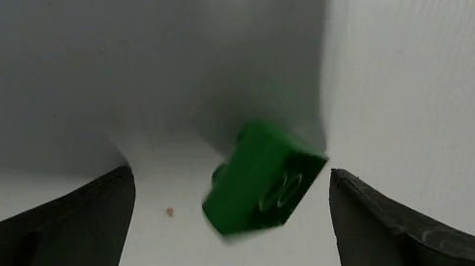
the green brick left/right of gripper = Right
